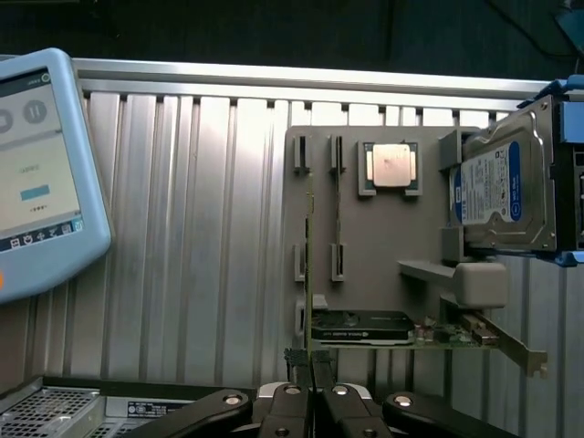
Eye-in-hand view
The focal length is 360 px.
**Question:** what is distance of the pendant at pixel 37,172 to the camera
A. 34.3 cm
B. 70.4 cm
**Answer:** A

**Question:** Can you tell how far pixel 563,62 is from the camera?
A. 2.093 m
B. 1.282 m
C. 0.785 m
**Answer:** B

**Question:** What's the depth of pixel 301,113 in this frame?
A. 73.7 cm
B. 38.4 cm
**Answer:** B

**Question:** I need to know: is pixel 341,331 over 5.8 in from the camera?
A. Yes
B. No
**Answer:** A

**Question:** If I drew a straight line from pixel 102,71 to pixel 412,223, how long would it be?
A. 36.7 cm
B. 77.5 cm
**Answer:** A

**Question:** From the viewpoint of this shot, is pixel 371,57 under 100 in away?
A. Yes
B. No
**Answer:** A

